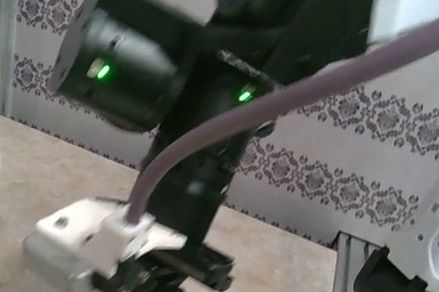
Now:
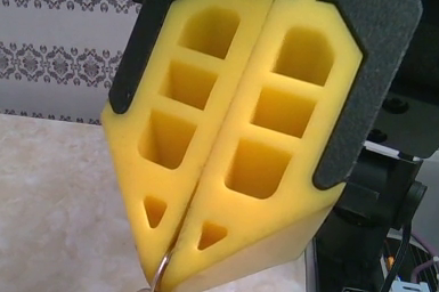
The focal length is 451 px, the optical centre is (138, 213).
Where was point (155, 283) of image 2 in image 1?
moved
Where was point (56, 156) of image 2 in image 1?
[104, 194]
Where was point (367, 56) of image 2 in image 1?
moved
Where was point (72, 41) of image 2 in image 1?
hidden
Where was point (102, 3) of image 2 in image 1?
hidden
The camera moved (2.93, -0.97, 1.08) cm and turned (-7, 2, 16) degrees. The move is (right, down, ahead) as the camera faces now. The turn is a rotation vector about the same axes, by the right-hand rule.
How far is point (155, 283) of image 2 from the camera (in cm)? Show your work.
In image 1: it moved, so can't triangulate
Estimated depth: about 9.3 cm
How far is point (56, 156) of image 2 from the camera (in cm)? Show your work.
In image 1: (104, 194)
Lens distortion: small
Without the rotation = (104, 194) rotated by (7, -2, -16) degrees = (76, 151)
Disparity in x = 76 - 56 = 20 px
Pixels from centre = 76 - 138 = -62 px
Depth = (focal length * move right - pixels from centre * move ahead) / disparity = (451 * 2.93 - (-62) * 1.08) / 20 = (1321.43 - (-66.96)) / 20 = 1388.39 / 20 = 69.4 cm
